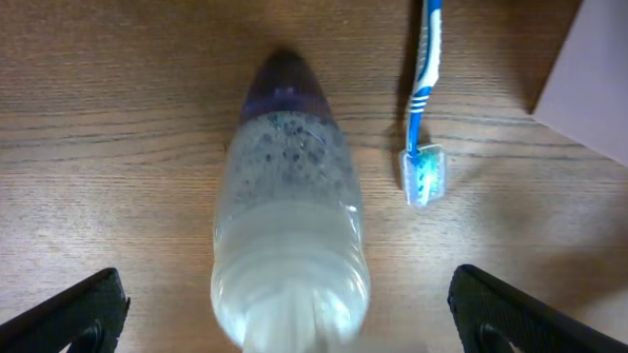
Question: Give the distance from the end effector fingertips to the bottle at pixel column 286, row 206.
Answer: 2.5 centimeters

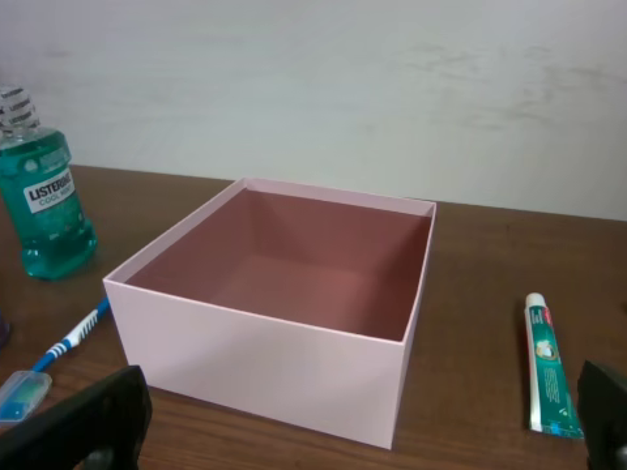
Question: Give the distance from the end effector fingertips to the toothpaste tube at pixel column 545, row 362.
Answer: 27.6 centimeters

